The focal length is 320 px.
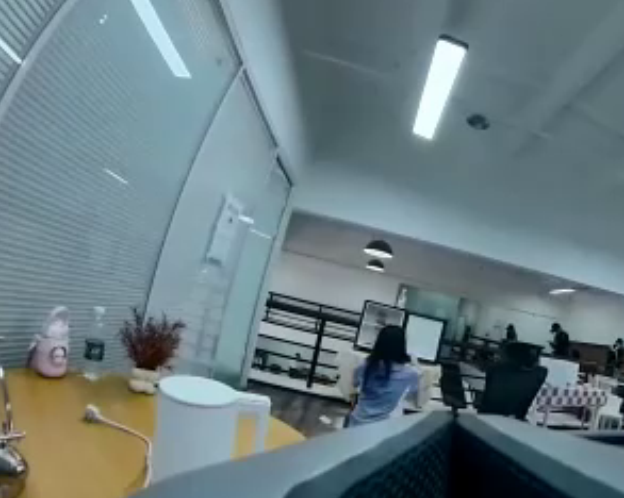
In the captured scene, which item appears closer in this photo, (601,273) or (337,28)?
(337,28)

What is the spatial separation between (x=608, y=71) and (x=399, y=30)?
1987 millimetres

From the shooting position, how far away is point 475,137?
12.058ft

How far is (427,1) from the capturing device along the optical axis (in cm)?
217.8

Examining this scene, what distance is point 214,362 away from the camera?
9.242 ft

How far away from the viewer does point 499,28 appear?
211.3 cm

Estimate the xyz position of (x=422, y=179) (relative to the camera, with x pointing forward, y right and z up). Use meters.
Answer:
(3.865, 1.343, 0.899)

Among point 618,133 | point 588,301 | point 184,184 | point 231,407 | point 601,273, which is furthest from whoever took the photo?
point 588,301

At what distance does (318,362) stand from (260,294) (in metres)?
1.07

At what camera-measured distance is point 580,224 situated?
11.290 ft

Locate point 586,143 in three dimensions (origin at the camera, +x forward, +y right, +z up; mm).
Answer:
(2763, 3123, 1366)

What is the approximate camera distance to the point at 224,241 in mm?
2537

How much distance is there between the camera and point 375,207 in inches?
151.97

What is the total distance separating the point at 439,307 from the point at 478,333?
76.9 cm

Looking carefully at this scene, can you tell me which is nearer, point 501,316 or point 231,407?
point 231,407

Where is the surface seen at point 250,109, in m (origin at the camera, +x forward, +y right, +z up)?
(2.288, -0.468, 0.953)

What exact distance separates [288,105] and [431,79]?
131.4 centimetres

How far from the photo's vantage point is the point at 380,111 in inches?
152.66

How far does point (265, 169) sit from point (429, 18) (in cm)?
192.1

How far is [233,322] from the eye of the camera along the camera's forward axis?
3131 mm

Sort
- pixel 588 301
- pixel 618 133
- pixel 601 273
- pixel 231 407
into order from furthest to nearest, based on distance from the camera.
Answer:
pixel 588 301 > pixel 601 273 > pixel 618 133 > pixel 231 407

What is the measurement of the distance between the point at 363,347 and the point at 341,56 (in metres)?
2.97

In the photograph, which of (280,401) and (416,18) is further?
(280,401)
